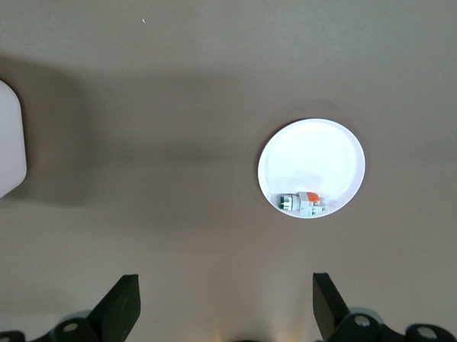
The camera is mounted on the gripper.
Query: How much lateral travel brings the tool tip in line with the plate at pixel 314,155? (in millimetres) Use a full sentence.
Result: The off-center distance of the plate at pixel 314,155 from the gripper centerline is 135 millimetres to the right.
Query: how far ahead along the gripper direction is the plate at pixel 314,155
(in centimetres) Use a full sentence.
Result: Only counting the approach direction, the plate at pixel 314,155 is forward of the fingertip plane by 36.1 centimetres.
